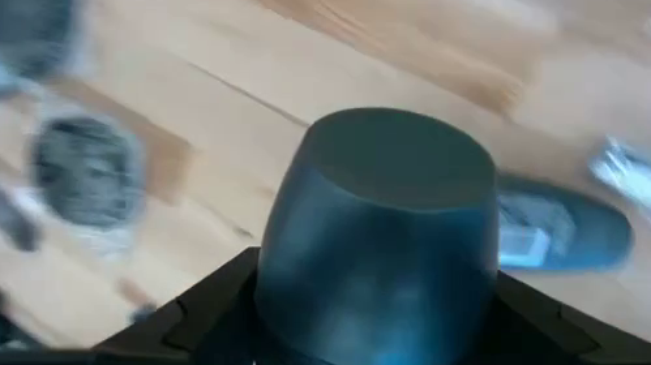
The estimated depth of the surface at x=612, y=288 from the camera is 7.4 inches.
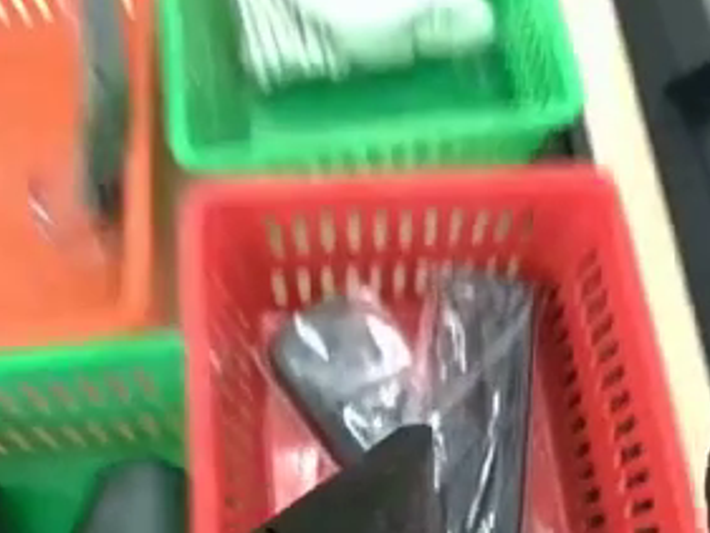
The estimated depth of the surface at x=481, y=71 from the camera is 11.3 inches.
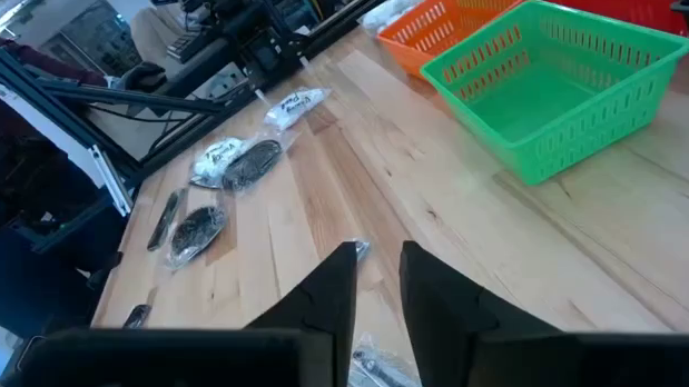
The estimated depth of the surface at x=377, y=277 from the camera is 10.8 inches.
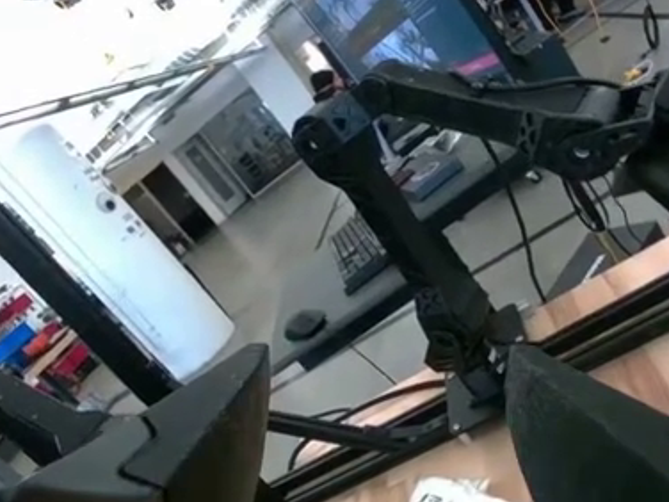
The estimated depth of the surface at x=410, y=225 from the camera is 25.0 inches.
